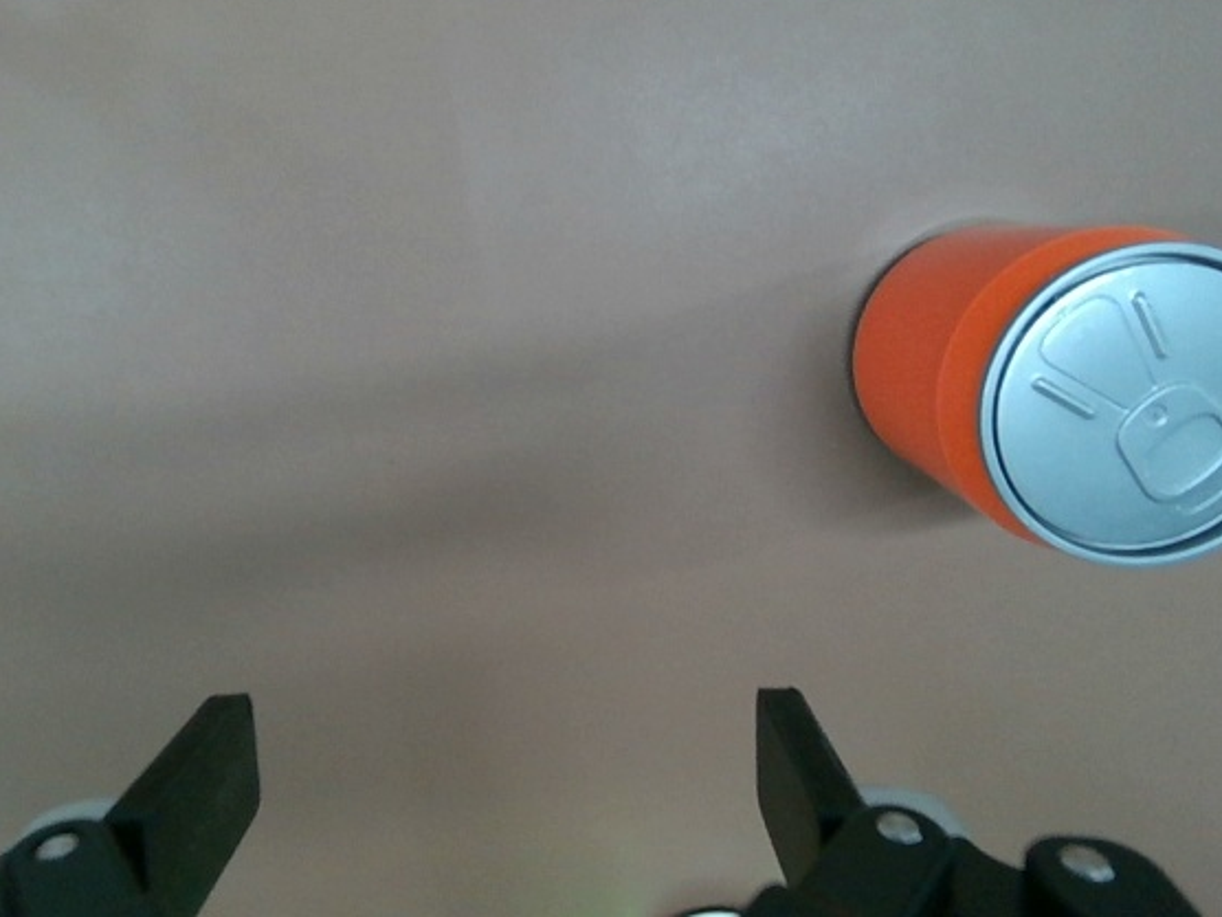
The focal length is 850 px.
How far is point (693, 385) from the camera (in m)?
0.629
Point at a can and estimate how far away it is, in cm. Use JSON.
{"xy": [1064, 372], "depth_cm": 41.8}
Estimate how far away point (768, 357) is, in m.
0.622
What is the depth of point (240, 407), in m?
0.651
